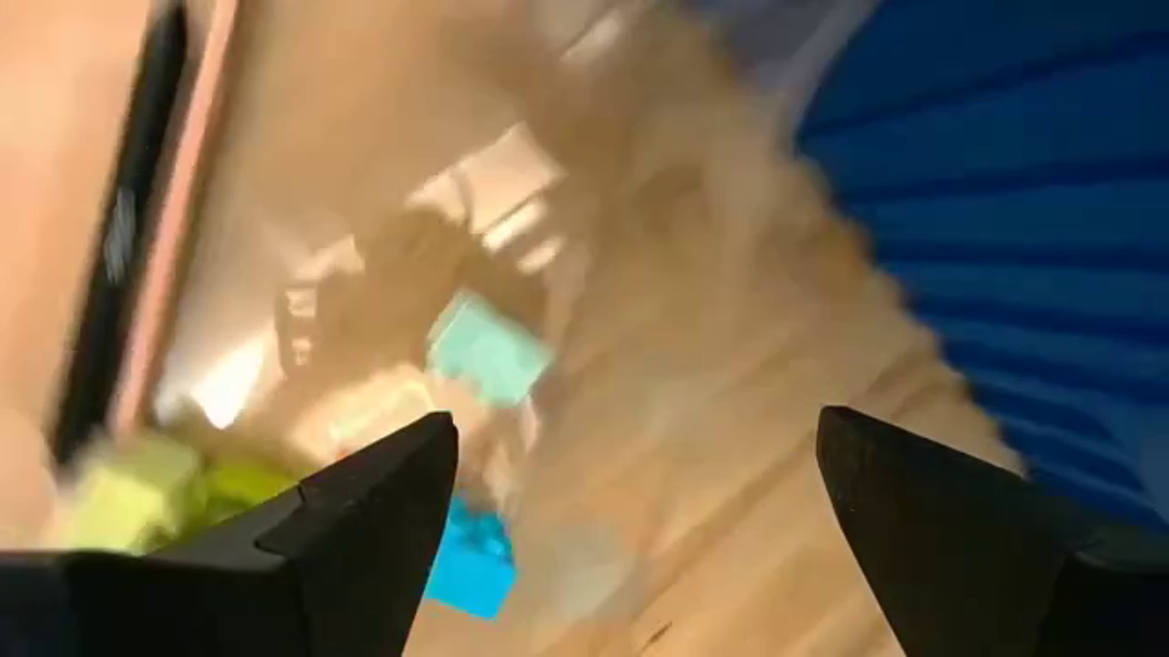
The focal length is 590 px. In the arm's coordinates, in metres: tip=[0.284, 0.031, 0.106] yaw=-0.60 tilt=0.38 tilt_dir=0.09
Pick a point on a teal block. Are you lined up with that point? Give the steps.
Teal block: at (490, 347)
Spot straight below the gripper: (525, 352)
Offset right in the picture ≈ -0.013 m
Offset up in the picture ≈ 0.002 m
Picture right, in the arm's axes = (cos(yaw), sin(yaw)) = (cos(-0.60), sin(-0.60)) = (0.825, -0.565)
Picture up, in the arm's axes = (-sin(yaw), cos(yaw)) = (0.565, 0.825)
Move = offset right × picture right + offset up × picture up = -0.013 × (0.825, -0.565) + 0.002 × (0.565, 0.825) = (-0.010, 0.009) m
Target = tip + move = (0.284, 0.031) + (-0.010, 0.009) = (0.274, 0.040) m
Length of the move = √((-0.010)² + 0.009²) = 0.013 m
Lined up (within 0.02 m)? 0.013 < 0.02, so yes
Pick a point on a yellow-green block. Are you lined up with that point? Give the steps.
Yellow-green block: at (156, 493)
Spot straight below the gripper: (525, 352)
Offset right in the picture ≈ -0.119 m
Offset up in the picture ≈ -0.039 m
Picture right, in the arm's axes = (cos(yaw), sin(yaw)) = (cos(-0.60), sin(-0.60)) = (0.825, -0.565)
Picture up, in the arm's axes = (-sin(yaw), cos(yaw)) = (0.565, 0.825)
Move = offset right × picture right + offset up × picture up = -0.119 × (0.825, -0.565) + (-0.039) × (0.565, 0.825) = (-0.120, 0.035) m
Target = tip + move = (0.284, 0.031) + (-0.120, 0.035) = (0.164, 0.066) m
Length of the move = √((-0.120)² + 0.035²) = 0.125 m
Lined up (within 0.02 m)? 0.125 ≥ 0.02, so no
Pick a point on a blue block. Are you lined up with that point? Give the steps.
Blue block: at (472, 557)
Spot straight below the gripper: (525, 352)
Offset right in the picture ≈ -0.022 m
Offset up in the picture ≈ -0.068 m
Picture right, in the arm's axes = (cos(yaw), sin(yaw)) = (cos(-0.60), sin(-0.60)) = (0.825, -0.565)
Picture up, in the arm's axes = (-sin(yaw), cos(yaw)) = (0.565, 0.825)
Move = offset right × picture right + offset up × picture up = -0.022 × (0.825, -0.565) + (-0.068) × (0.565, 0.825) = (-0.057, -0.044) m
Target = tip + move = (0.284, 0.031) + (-0.057, -0.044) = (0.227, -0.013) m
Length of the move = √((-0.057)² + (-0.044)²) = 0.072 m
Lined up (within 0.02 m)? 0.072 ≥ 0.02, so no
